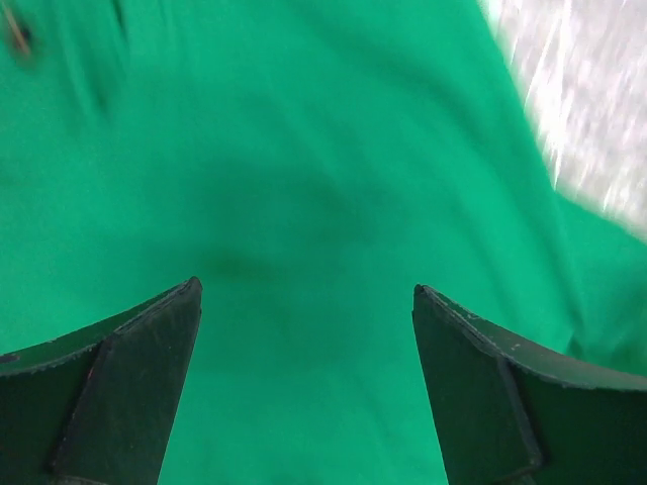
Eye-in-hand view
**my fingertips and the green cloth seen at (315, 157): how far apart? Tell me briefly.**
12.0 centimeters, roughly.

